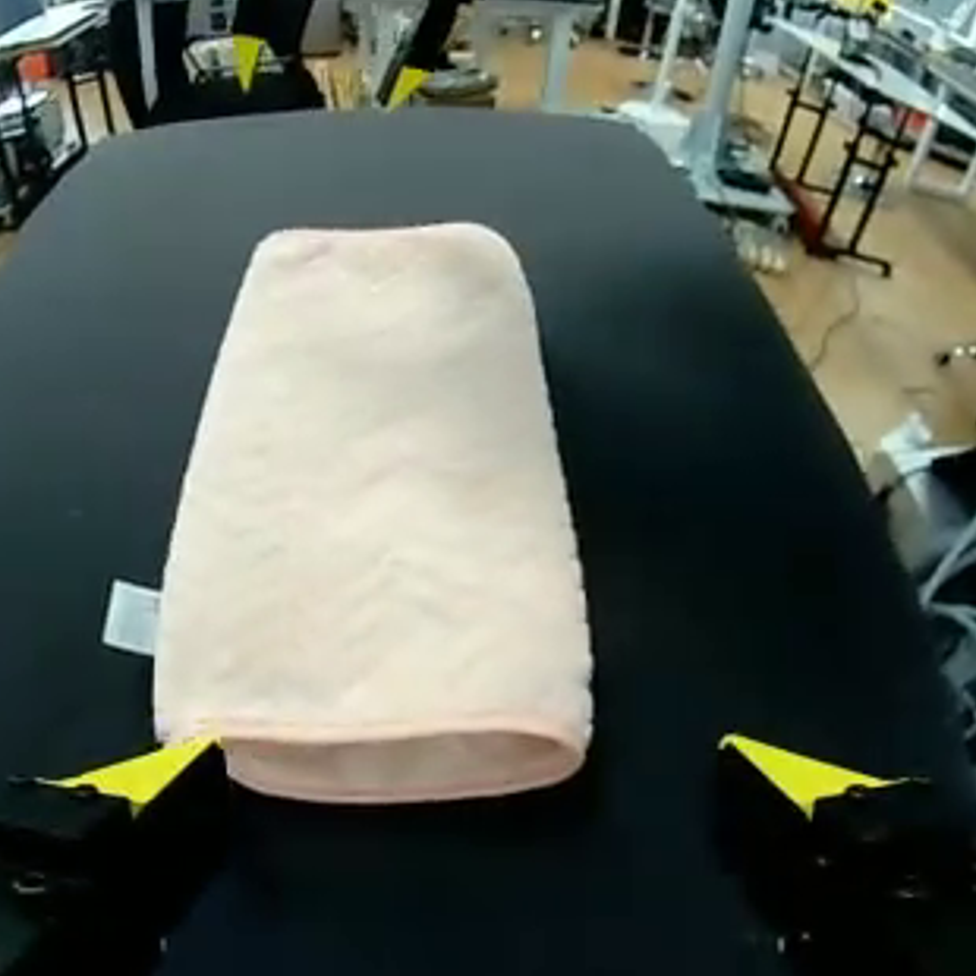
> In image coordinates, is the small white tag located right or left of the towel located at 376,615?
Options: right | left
left
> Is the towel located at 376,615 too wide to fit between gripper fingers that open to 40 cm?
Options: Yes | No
No
